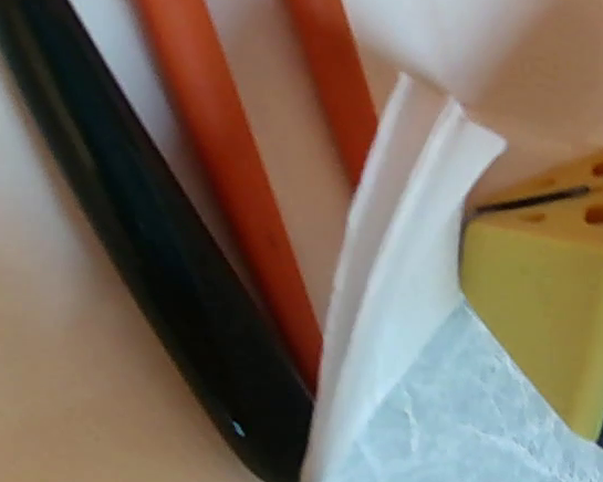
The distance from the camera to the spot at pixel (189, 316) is 96 millimetres.
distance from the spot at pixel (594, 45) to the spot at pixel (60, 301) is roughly 120 millimetres
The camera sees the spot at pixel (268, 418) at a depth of 105 millimetres.
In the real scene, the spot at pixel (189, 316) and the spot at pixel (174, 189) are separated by 17 millimetres, point to point.
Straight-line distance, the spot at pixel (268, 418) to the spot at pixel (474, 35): 75 millimetres.
